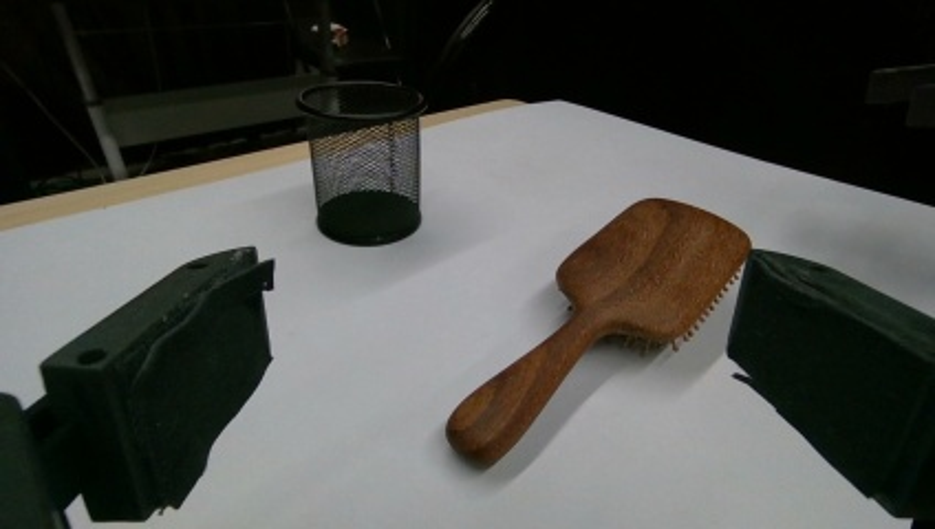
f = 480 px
1. Seen from the camera, does reaching the wooden hairbrush at column 645, row 281 from its left put the hand between the cup at column 369, row 133 and the wooden hairbrush at column 645, row 281?
[1] no
[2] yes
2
2. Going to the wooden hairbrush at column 645, row 281 after the brush handle at column 492, row 417, would the gripper head left or right?
[1] left
[2] right
2
3. Suppose a sound pulse were emitted from the camera. Which would it hit later, the brush handle at column 492, row 417 or the cup at column 369, row 133?
[1] the cup
[2] the brush handle
1
4. If a waterline drawn on the image rose steadily from its bottom edge, which of the brush handle at column 492, row 417 or the wooden hairbrush at column 645, row 281 would it reach last?
[1] the brush handle
[2] the wooden hairbrush
2
5. Dragging both straight at the camera, does the cup at column 369, row 133 reach it before the brush handle at column 492, row 417?
[1] no
[2] yes
1
